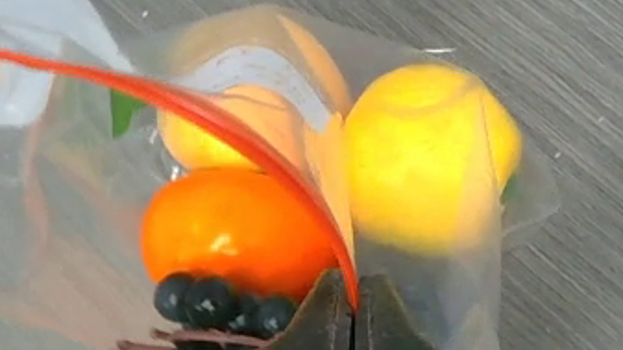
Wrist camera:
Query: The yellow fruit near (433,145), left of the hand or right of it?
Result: Right.
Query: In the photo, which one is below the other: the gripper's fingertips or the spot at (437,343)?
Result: The spot at (437,343).
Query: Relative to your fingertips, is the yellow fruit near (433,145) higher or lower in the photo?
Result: Higher.
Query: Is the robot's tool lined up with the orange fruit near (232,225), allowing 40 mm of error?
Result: No.
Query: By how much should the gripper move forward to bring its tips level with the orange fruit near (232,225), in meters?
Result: 0.074 m.
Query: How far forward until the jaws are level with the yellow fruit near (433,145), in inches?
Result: 5.0 in.
